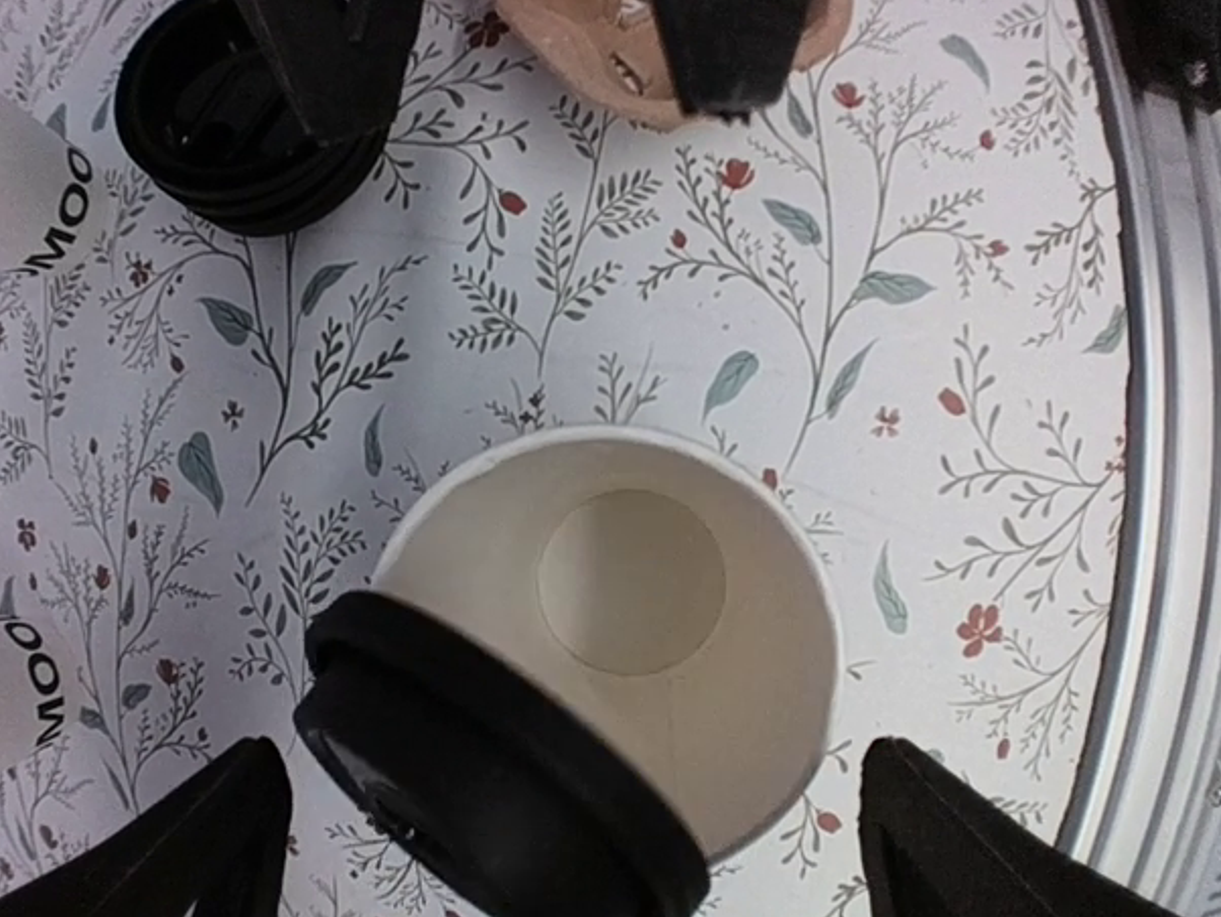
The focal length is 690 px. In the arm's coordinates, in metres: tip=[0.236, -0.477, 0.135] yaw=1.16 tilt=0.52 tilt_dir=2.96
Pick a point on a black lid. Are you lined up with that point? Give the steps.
Black lid: at (207, 122)
Spot straight below the gripper: (572, 787)
Error right in the picture ≈ -0.134 m
Error up in the picture ≈ 0.164 m
Picture right, in the arm's axes = (cos(yaw), sin(yaw)) = (cos(1.16), sin(1.16)) = (0.399, 0.917)
Picture up, in the arm's axes = (-sin(yaw), cos(yaw)) = (-0.917, 0.399)
Move = error right × picture right + error up × picture up = -0.134 × (0.399, 0.917) + 0.164 × (-0.917, 0.399) = (-0.204, -0.057) m
Target = tip + move = (0.236, -0.477) + (-0.204, -0.057) = (0.032, -0.534) m
Length of the move = √((-0.204)² + (-0.057)²) = 0.212 m
Lined up (within 0.02 m)? 0.212 ≥ 0.02, so no
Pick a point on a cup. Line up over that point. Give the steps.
Cup: at (15, 193)
Spot straight below the gripper: (572, 787)
Error right in the picture ≈ -0.237 m
Error up in the picture ≈ 0.158 m
Picture right, in the arm's axes = (cos(yaw), sin(yaw)) = (cos(1.16), sin(1.16)) = (0.399, 0.917)
Picture up, in the arm's axes = (-sin(yaw), cos(yaw)) = (-0.917, 0.399)
Move = error right × picture right + error up × picture up = -0.237 × (0.399, 0.917) + 0.158 × (-0.917, 0.399) = (-0.239, -0.154) m
Target = tip + move = (0.236, -0.477) + (-0.239, -0.154) = (-0.003, -0.631) m
Length of the move = √((-0.239)² + (-0.154)²) = 0.284 m
Already lined up (within 0.02 m)? 0.284 ≥ 0.02, so no
